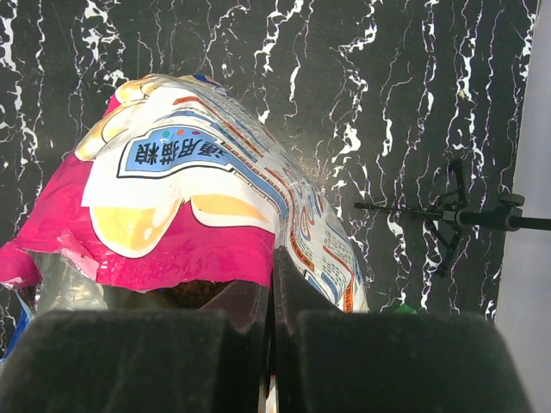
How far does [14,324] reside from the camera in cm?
42.1

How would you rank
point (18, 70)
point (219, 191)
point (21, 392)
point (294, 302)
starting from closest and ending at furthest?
point (21, 392), point (294, 302), point (219, 191), point (18, 70)

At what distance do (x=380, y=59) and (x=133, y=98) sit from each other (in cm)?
37.6

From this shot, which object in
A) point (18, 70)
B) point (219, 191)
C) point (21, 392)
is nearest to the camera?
point (21, 392)

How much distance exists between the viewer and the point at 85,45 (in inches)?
16.44

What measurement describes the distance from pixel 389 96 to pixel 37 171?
473mm

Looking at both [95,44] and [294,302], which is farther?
[95,44]

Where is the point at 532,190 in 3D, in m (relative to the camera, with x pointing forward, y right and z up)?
(0.494, 0.380, 0.029)

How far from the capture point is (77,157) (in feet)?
0.582

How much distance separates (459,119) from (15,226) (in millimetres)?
615

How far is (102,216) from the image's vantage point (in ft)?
0.510

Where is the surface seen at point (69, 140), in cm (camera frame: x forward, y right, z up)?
(42.0, -26.0, 8.7)

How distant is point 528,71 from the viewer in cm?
49.7

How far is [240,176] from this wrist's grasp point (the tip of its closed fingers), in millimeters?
37

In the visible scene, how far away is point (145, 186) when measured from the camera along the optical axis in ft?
0.512

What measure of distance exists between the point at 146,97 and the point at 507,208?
33.4 centimetres

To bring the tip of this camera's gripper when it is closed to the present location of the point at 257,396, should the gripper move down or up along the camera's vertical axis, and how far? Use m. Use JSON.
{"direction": "down", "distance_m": 0.017}

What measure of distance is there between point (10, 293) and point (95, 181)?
0.372 m

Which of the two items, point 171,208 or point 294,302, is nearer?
point 294,302

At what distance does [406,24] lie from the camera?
0.470 metres

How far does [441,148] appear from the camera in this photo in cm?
48.4

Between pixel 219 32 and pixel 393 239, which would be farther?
pixel 393 239

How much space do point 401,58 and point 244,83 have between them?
224 millimetres

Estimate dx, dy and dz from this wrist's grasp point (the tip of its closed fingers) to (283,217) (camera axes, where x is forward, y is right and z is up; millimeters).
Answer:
(14, 5, 16)

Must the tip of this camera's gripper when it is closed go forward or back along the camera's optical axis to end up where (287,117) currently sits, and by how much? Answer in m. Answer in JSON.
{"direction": "forward", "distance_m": 0.305}

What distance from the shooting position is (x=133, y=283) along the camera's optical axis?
0.454ft

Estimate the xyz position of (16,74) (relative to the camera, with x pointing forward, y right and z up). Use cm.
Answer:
(40.9, -31.8, 16.6)
